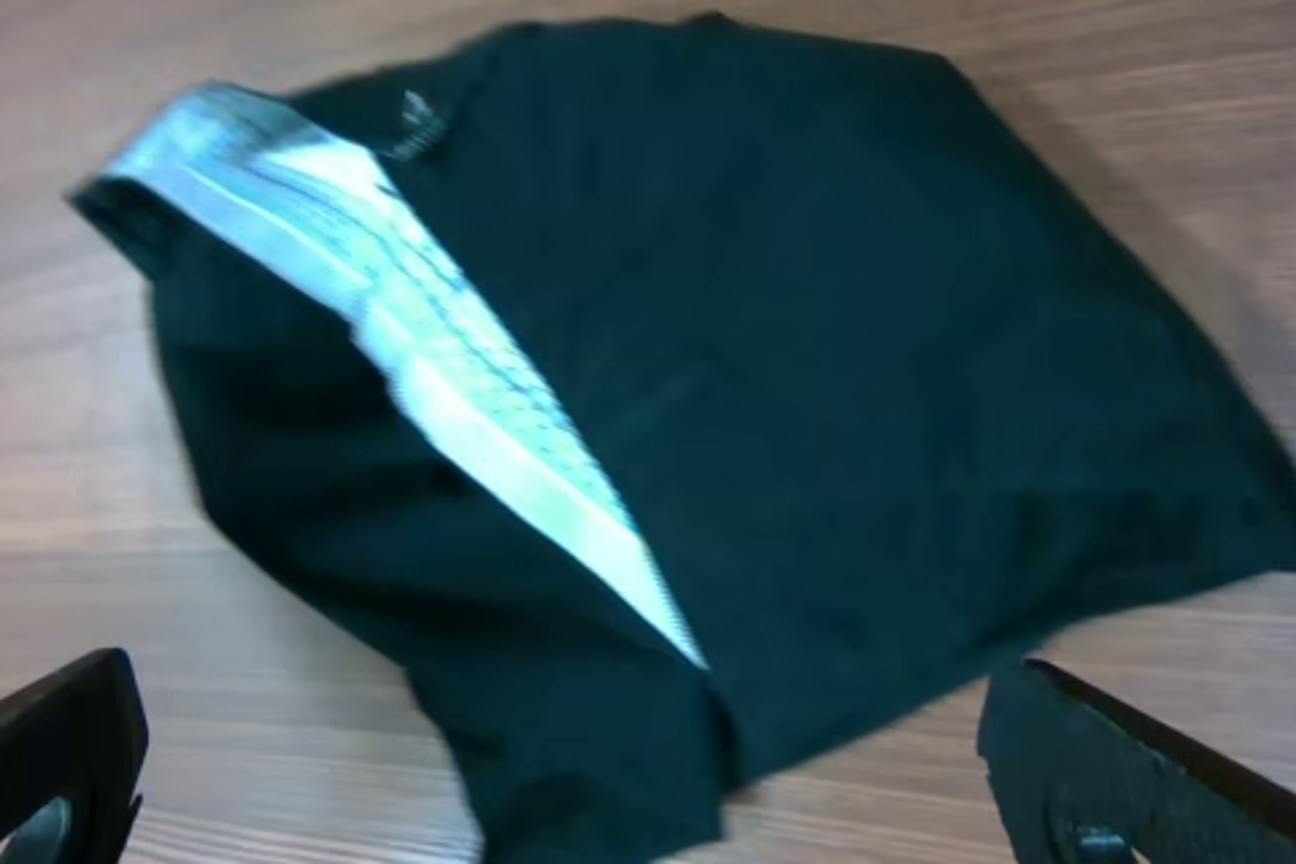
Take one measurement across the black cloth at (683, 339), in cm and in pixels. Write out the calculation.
Physical size ≈ 27.8 cm
Endpoints: (541, 28), (864, 732)
Size in pixels = √((864 − 541)² + (732 − 28)²) = 775 px
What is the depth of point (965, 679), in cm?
27.8
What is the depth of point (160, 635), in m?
0.409
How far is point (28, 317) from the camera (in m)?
0.456
